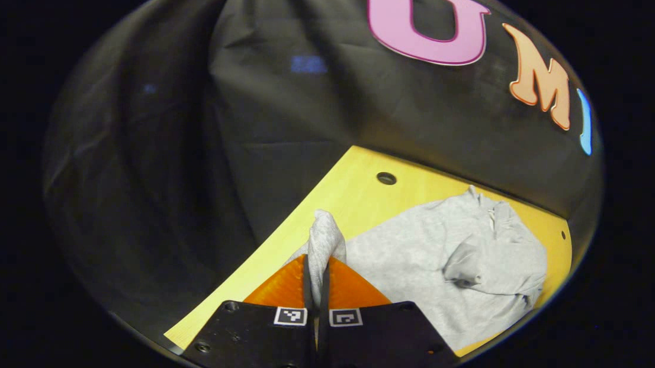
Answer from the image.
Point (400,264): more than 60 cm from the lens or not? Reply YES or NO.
NO
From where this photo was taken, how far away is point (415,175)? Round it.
Looks like 46 cm.
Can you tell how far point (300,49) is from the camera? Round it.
It's roughly 35 cm from the lens.
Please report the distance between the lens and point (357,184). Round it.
Somewhere near 42 cm.
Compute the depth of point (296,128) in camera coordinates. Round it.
Roughly 50 cm.
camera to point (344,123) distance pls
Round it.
Close to 49 cm.
